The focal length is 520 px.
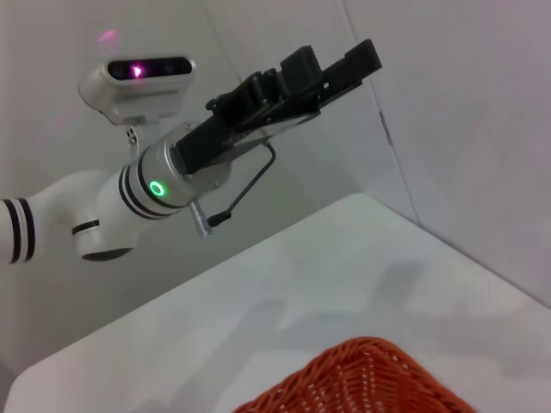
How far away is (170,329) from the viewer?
0.680m

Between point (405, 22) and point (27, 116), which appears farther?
point (27, 116)

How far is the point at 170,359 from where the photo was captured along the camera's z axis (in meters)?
0.624

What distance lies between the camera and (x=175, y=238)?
1.028 meters

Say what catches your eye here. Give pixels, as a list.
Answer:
- green ring light [157,188]

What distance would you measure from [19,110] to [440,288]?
69.5 cm

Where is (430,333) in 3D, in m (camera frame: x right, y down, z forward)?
(0.143, 0.120, 0.502)

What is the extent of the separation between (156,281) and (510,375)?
759 millimetres

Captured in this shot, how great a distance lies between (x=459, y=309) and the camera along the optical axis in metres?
0.515

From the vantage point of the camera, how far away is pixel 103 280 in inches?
39.97

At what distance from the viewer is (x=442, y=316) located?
51.5 centimetres

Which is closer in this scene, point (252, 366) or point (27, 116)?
point (252, 366)

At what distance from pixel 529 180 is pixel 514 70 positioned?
0.289ft

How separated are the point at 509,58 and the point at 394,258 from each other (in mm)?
296

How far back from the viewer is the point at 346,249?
675mm

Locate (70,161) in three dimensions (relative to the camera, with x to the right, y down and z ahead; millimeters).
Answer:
(-359, -79, 893)

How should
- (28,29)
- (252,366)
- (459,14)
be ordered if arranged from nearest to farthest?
(459,14) < (252,366) < (28,29)

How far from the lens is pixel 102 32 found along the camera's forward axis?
83.8 cm
